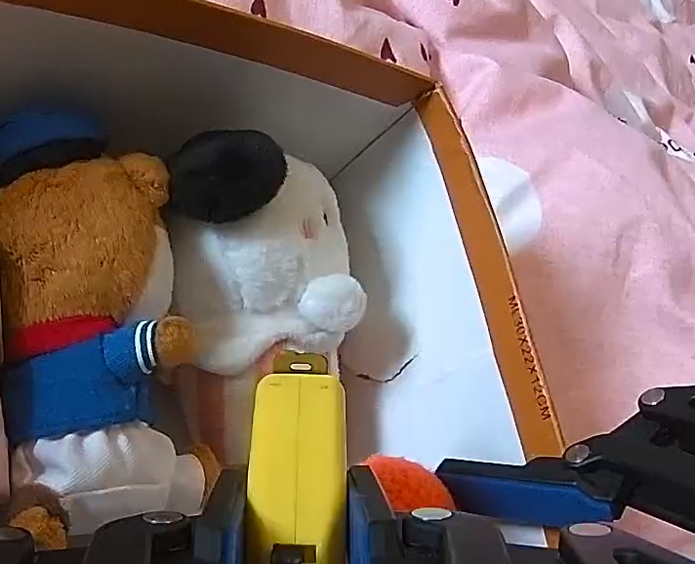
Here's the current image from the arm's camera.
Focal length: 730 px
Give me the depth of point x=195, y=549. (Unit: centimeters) 10.1 cm from the camera.
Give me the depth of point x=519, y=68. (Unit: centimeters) 41.3 cm from the camera.
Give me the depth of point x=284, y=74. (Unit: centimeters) 22.7 cm from the camera.
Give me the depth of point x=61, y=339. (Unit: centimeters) 18.5 cm from the camera.
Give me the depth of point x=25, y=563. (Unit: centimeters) 8.4 cm from the camera.
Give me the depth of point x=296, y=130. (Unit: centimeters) 25.6 cm from the camera.
